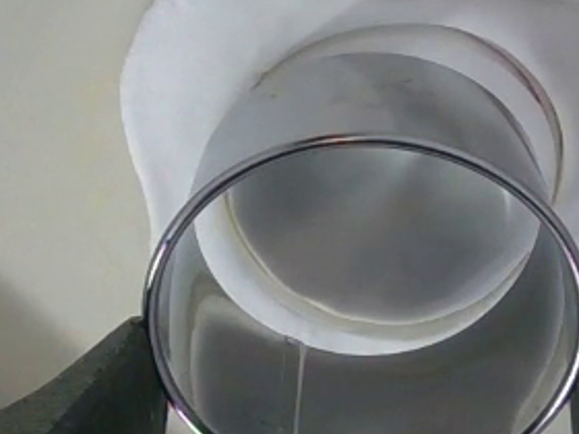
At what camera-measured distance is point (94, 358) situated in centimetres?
12.4

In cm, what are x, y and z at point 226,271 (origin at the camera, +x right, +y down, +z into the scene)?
(-1.2, 1.1, 17.5)

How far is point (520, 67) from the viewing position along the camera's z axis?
16.1 cm

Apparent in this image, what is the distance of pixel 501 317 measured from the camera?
0.164m

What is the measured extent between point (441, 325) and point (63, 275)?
0.267 ft

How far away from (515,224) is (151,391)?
0.070 m

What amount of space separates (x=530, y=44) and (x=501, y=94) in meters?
0.010

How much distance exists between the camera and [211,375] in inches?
6.11

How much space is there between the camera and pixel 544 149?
0.170 metres

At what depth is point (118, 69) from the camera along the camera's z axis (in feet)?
0.567

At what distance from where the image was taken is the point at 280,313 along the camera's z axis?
7.05 inches

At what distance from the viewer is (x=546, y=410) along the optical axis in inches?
5.60

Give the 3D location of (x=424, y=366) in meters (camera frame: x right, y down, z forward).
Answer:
(0.026, 0.029, 0.170)

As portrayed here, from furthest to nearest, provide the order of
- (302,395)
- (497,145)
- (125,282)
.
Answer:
(125,282), (302,395), (497,145)

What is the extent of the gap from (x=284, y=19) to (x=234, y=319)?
5.7 cm

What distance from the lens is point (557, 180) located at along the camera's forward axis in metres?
0.173

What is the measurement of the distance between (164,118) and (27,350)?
66mm

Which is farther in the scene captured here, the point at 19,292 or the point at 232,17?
the point at 19,292

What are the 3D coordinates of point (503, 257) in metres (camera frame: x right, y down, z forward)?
(0.040, 0.008, 0.163)

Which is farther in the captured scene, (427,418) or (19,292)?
(19,292)

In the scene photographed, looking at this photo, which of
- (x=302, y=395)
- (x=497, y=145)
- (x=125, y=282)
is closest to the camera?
(x=497, y=145)
